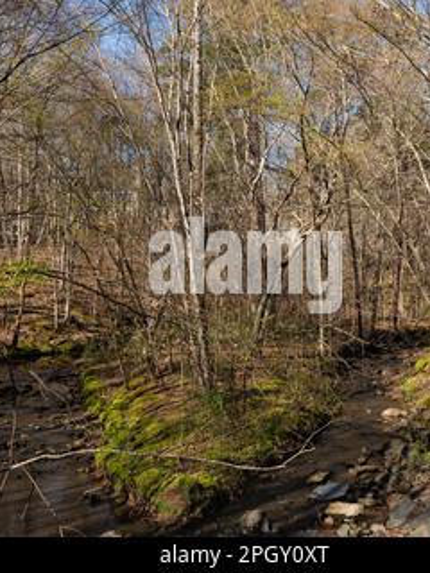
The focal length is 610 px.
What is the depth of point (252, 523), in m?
6.836
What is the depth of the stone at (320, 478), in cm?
808.2
